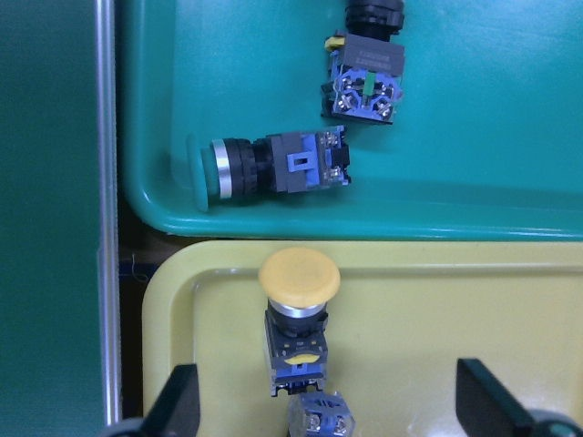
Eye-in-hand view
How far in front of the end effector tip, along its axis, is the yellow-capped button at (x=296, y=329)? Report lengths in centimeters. 4
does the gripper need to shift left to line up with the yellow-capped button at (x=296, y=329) Yes
